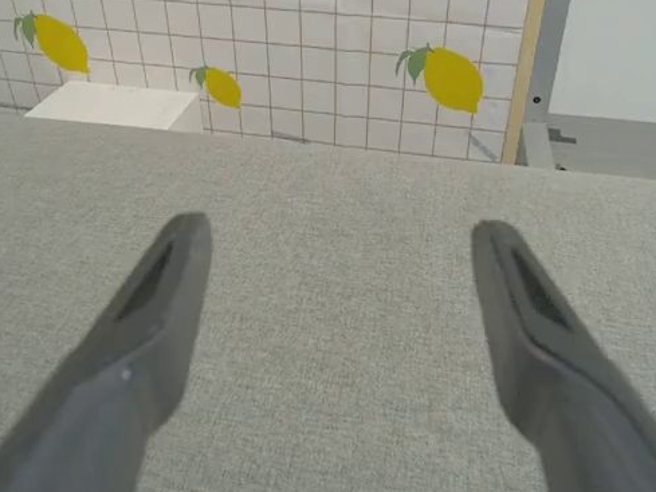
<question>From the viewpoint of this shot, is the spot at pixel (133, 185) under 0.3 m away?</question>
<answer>no</answer>
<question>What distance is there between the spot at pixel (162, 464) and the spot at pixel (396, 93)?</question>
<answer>approx. 0.745 m</answer>
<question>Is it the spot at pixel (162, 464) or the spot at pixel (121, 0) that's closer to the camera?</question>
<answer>the spot at pixel (162, 464)</answer>
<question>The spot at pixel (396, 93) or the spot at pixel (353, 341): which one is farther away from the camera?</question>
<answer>the spot at pixel (396, 93)</answer>
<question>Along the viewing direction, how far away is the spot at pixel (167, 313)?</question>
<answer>approx. 0.095 m</answer>
